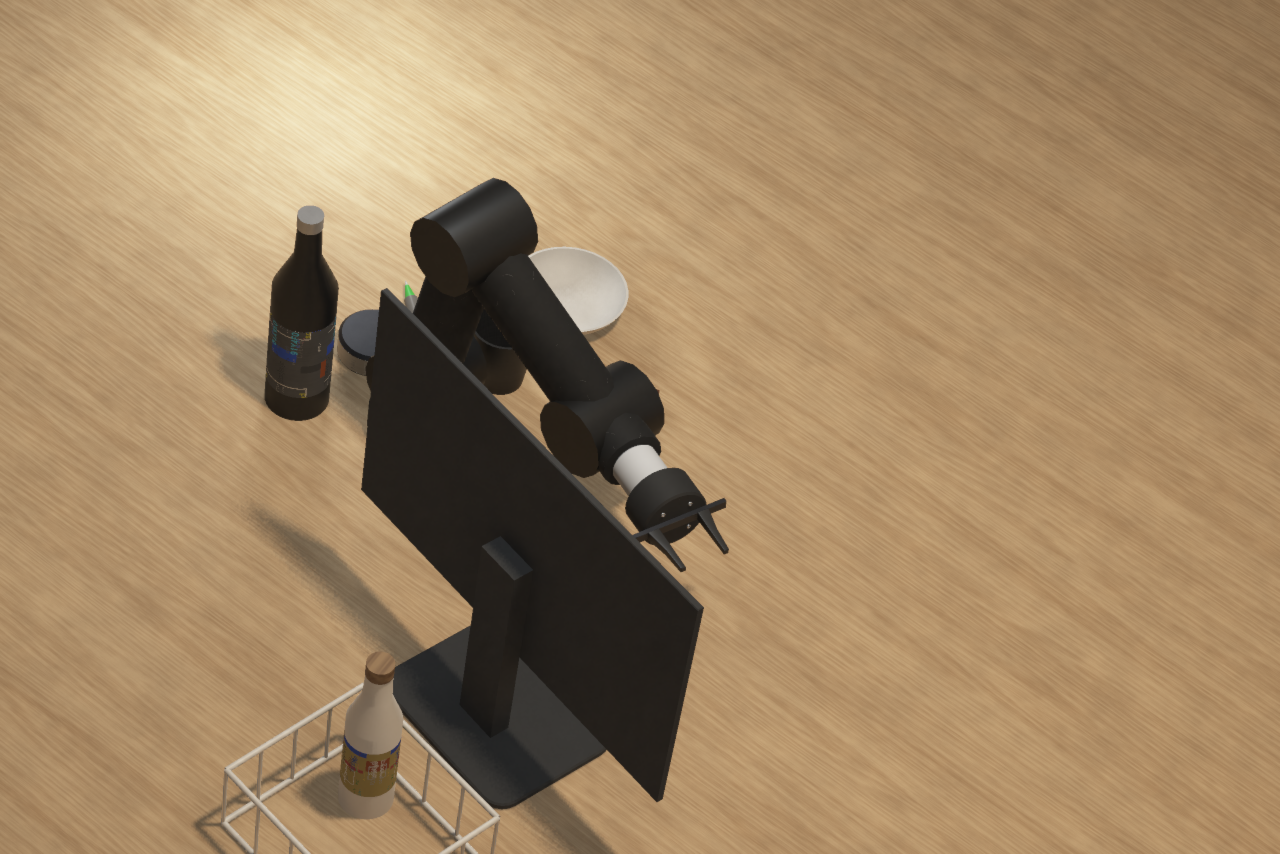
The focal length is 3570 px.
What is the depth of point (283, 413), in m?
4.16
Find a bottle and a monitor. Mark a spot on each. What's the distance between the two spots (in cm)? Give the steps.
Bottle: pixel (302, 326), depth ≈ 404.3 cm
Monitor: pixel (531, 580), depth ≈ 370.1 cm
Offset across the image ≈ 38.4 cm
Depth offset = 404.3 − 370.1 = 34.2 cm
Total distance = √(offset across the image² + depth offset²) = √(38.4² + 34.2²) = 51.4 cm
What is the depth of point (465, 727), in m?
3.88
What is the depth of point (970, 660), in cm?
404.4
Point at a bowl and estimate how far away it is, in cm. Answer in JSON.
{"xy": [583, 285], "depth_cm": 435.9}
